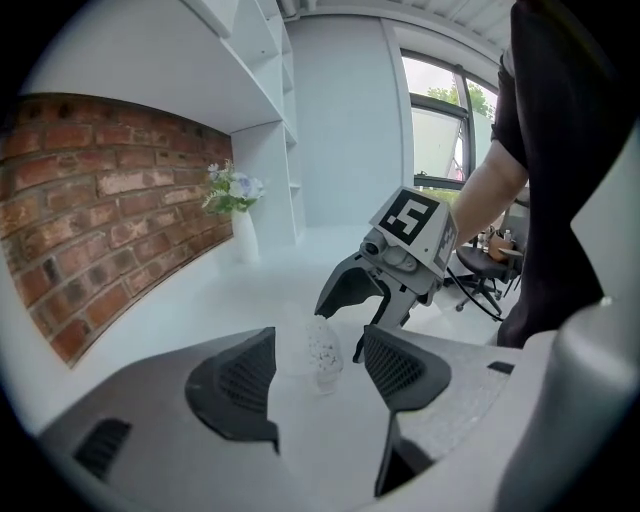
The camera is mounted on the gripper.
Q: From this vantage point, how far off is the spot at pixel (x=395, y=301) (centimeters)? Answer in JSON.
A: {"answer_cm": 15}
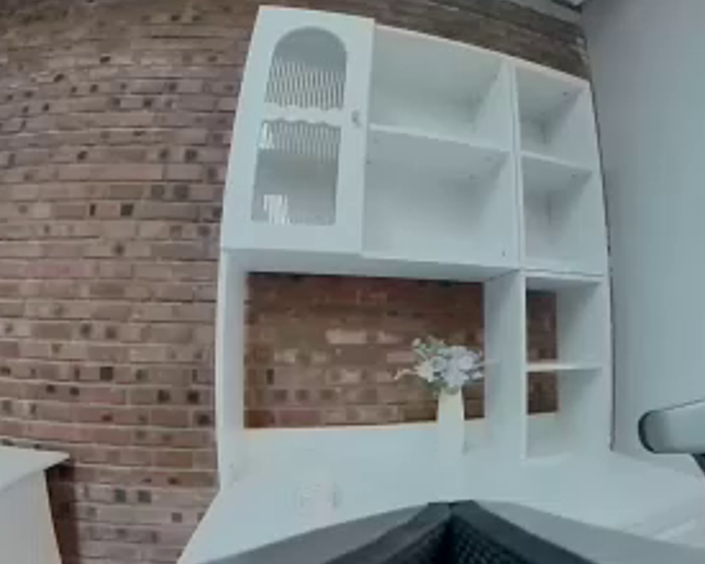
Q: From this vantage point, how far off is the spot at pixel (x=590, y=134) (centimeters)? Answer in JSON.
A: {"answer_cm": 103}
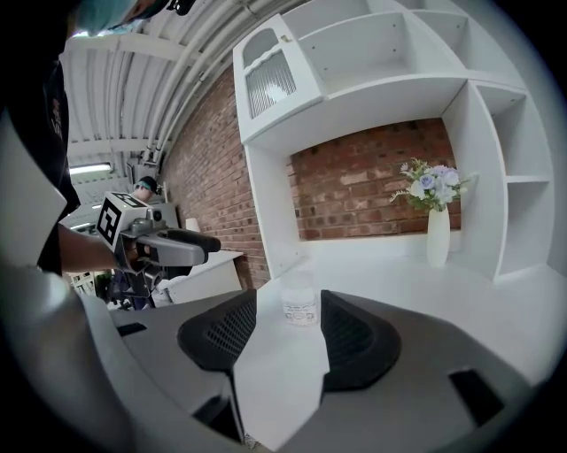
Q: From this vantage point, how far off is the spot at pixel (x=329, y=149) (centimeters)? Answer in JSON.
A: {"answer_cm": 57}
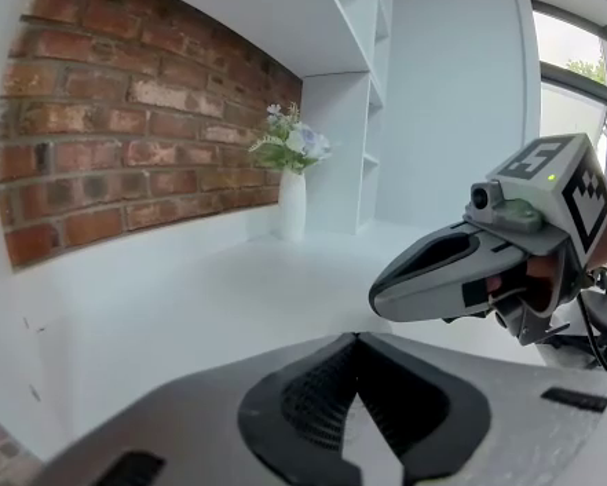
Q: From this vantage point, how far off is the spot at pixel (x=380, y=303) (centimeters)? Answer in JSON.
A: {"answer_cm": 13}
